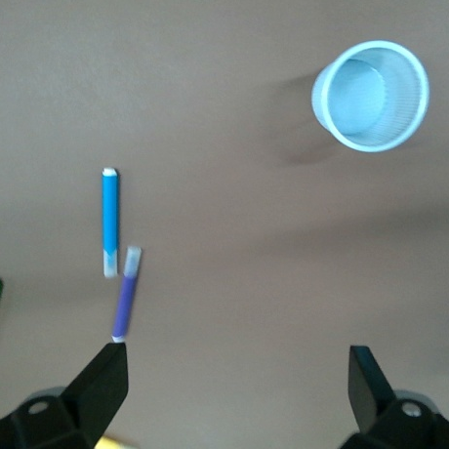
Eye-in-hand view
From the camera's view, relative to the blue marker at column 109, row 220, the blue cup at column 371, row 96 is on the right.
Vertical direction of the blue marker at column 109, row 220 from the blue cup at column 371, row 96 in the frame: down
